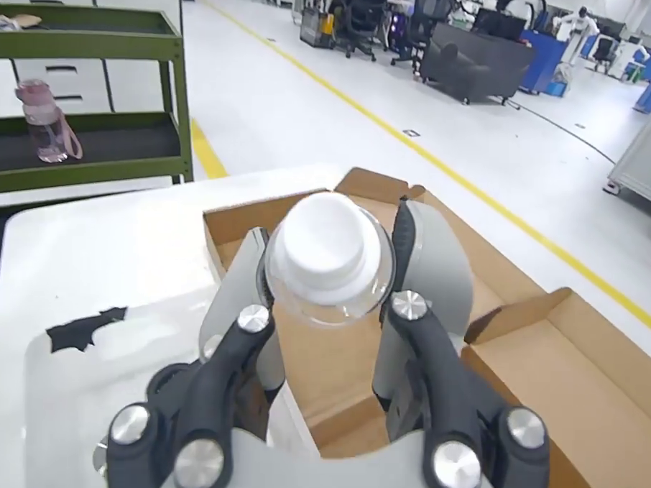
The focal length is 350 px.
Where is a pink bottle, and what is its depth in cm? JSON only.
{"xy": [56, 142], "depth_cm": 89.6}
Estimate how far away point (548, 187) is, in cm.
219.3
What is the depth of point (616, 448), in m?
0.34
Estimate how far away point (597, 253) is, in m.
1.70
